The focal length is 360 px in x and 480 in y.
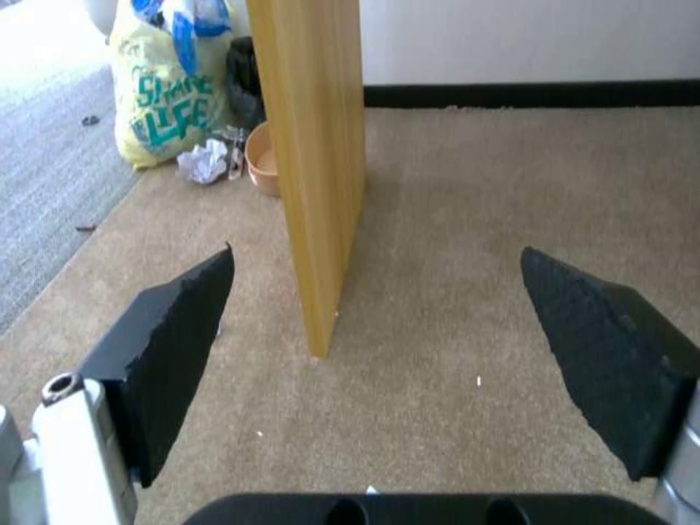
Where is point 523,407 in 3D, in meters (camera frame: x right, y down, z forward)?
(0.223, 0.138, 0.453)

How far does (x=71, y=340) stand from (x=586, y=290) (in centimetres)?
73.9

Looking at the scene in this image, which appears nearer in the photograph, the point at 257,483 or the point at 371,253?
the point at 257,483

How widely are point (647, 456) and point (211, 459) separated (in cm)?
47.7

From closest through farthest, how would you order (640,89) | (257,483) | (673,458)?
1. (673,458)
2. (257,483)
3. (640,89)

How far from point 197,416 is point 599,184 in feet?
2.595

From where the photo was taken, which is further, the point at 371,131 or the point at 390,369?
the point at 371,131

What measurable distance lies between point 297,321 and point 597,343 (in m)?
0.510

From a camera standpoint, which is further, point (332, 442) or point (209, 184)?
point (209, 184)

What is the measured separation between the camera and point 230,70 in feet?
2.867

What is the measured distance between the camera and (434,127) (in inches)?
35.26

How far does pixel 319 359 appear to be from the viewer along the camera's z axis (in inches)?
20.78

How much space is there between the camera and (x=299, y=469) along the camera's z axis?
1.434 ft

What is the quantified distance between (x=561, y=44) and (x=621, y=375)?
952 mm

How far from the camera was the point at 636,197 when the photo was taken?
0.668 metres

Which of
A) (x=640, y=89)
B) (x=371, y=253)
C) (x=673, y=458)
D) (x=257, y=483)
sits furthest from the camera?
(x=640, y=89)

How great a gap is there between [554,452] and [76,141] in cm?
132.8

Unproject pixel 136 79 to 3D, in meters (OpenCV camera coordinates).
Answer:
(-0.498, -0.323, 0.823)

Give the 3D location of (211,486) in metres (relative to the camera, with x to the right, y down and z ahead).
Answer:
(-0.170, 0.205, 0.434)

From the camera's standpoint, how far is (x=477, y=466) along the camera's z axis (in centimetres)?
41.7

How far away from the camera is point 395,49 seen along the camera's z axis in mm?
903

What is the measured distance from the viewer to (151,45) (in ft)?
2.642

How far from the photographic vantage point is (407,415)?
463 mm
